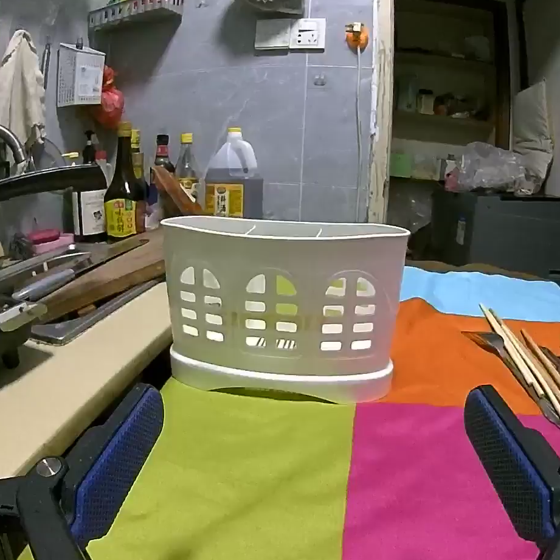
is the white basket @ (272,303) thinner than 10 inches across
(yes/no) Yes
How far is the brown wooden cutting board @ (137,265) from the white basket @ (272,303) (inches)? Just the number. 13
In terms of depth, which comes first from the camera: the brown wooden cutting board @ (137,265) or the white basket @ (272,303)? white basket
